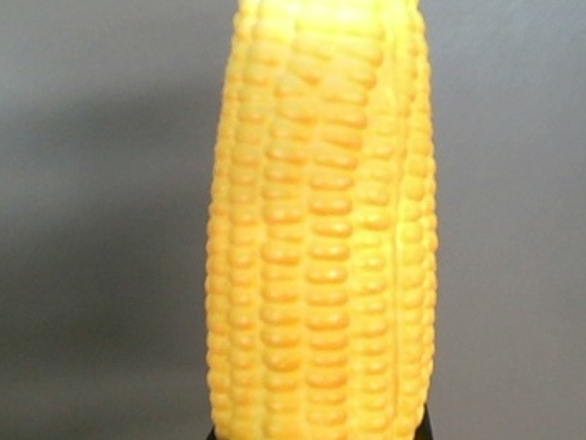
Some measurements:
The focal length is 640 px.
Q: In this picture, how far from the camera is the spot at (440, 103)?
(A) 13.4in
(B) 6.8in
A: (A)
Q: The spot at (483, 29) and the cob at (319, 228): which is further from the camera?
(A) the spot at (483, 29)
(B) the cob at (319, 228)
A: (A)
Q: Given 6in, is the spot at (533, 161) nearer the camera than that?
(A) Yes
(B) No
A: (B)
Q: Checking: how far is the spot at (52, 117) from my camera right now?
(A) 13.9in
(B) 29.3in
(C) 130.2in
(D) 61.7in
A: (A)
Q: What's the distance to the spot at (440, 417) from the camera position?
(A) 63.0in
(B) 15.4in
(C) 31.1in
(D) 127.7in
A: (B)
Q: Checking: how far is the spot at (45, 95) from my camera right now?
(A) 6.4in
(B) 13.8in
A: (B)
